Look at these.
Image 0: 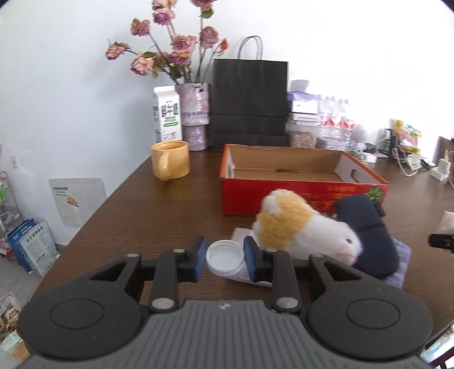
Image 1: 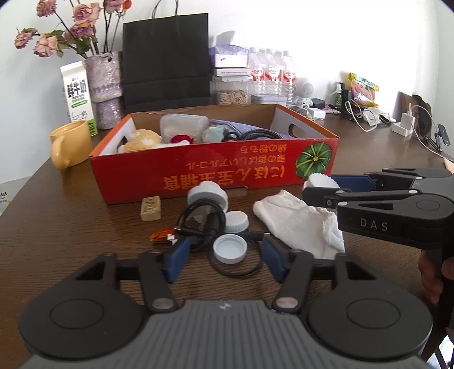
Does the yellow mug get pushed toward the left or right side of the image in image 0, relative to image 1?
Right.

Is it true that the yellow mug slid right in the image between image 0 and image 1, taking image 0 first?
No.

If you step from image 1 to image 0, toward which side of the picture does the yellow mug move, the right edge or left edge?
Right edge.

